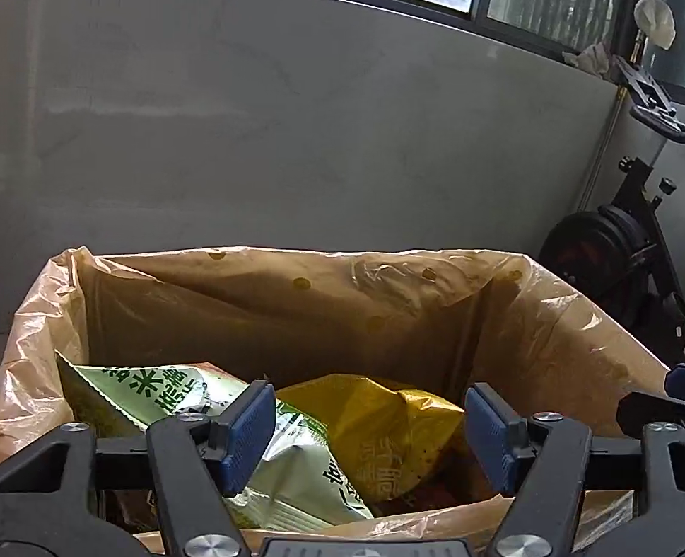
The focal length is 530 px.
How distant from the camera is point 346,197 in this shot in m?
1.53

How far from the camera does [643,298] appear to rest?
1425mm

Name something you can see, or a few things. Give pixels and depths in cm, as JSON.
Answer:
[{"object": "yellow snack bag", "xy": [378, 427], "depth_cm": 28.2}, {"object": "tan plastic bag", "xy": [306, 298], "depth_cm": 31.8}, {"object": "green snack bag", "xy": [152, 391], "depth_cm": 20.1}, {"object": "exercise bike", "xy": [658, 243], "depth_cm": 136.3}]

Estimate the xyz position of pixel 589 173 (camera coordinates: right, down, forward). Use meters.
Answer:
(0.938, -0.397, 1.835)

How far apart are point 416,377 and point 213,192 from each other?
112.8cm

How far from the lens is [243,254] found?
1.014 ft

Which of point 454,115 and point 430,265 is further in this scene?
point 454,115

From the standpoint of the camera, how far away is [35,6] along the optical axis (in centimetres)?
97.8

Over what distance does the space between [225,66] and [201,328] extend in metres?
1.11

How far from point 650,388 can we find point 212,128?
4.084ft

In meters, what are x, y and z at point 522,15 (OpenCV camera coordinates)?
(0.624, -0.926, 1.624)

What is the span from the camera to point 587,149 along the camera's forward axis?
1786mm

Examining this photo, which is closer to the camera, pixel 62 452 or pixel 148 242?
pixel 62 452

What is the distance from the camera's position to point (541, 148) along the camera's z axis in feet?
5.63

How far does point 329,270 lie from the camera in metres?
0.32

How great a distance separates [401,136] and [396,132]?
0.02 meters

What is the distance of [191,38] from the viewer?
1.17 m

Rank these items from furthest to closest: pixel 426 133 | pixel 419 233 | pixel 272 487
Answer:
pixel 419 233 → pixel 426 133 → pixel 272 487
